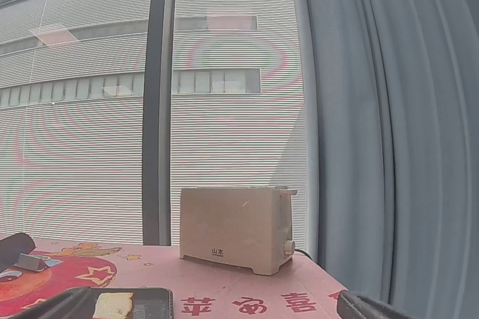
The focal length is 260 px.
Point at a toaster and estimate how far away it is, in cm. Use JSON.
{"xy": [229, 225], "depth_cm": 49.8}
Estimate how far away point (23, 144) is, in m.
1.09
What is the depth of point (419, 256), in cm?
79.9
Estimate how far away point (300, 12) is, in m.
0.86
